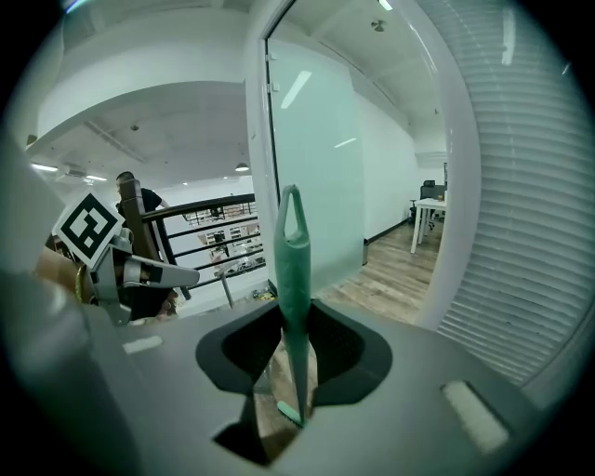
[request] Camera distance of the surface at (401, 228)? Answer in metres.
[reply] Depth: 2.827 m.
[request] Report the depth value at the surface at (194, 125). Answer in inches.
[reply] It's about 115.9 in away.
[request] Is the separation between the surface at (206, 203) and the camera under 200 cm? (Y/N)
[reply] Y
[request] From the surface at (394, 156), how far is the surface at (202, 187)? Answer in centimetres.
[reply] The distance is about 628.7 cm.
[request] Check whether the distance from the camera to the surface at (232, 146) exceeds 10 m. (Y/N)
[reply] N
